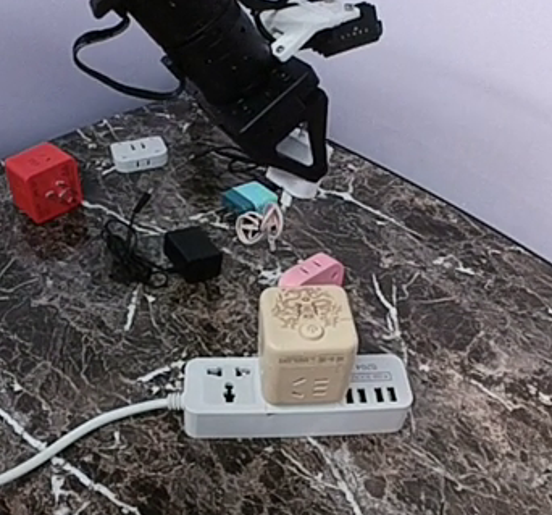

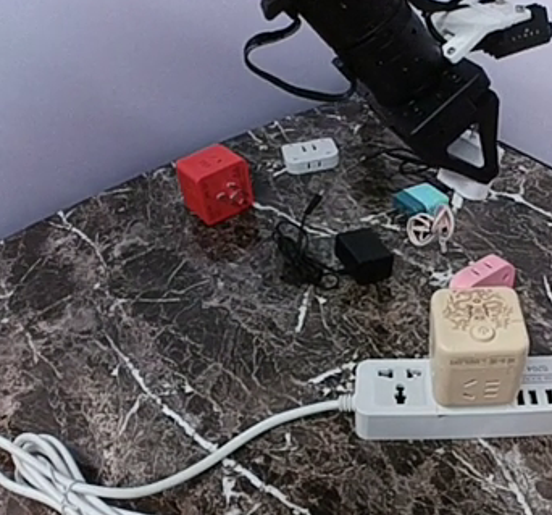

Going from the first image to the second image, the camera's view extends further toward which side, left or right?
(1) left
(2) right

(1) left

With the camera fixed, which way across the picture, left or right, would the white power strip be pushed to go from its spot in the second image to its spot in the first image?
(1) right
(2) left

(2) left

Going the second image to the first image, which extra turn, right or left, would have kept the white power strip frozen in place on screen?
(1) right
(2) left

(2) left

